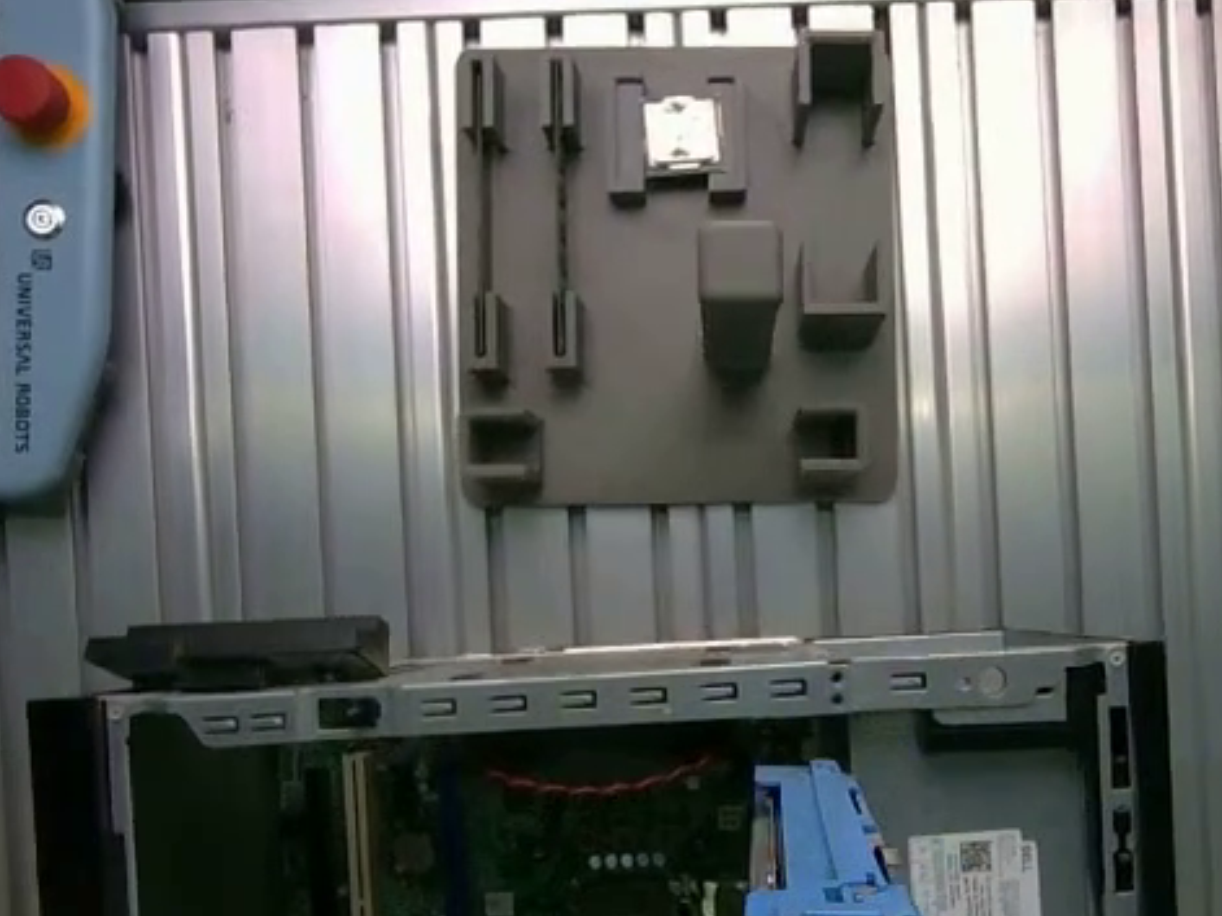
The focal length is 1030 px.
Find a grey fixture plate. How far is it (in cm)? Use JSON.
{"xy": [634, 364], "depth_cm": 48.7}
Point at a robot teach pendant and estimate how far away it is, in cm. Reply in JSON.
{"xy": [24, 286], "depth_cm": 45.2}
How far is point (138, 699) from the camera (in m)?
0.325
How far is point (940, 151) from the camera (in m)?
0.497
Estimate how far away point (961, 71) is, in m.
0.501
